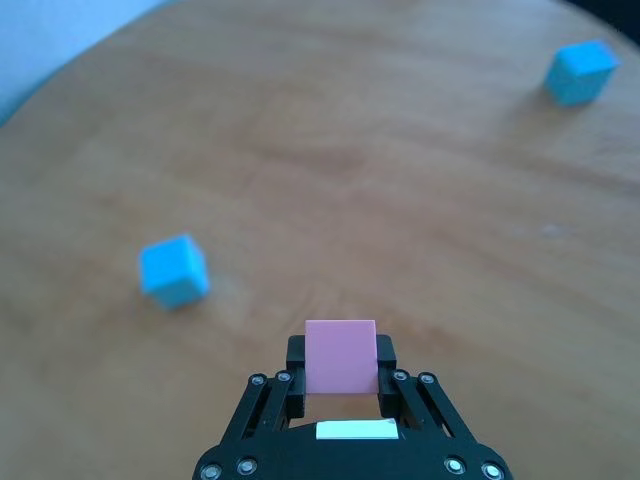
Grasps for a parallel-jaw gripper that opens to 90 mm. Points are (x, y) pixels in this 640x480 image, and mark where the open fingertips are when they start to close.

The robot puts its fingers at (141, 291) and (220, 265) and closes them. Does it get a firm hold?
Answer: Yes

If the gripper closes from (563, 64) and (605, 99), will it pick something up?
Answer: Yes

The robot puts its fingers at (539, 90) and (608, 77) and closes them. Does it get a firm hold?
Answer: Yes

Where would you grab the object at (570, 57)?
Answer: [[543, 60], [593, 113]]

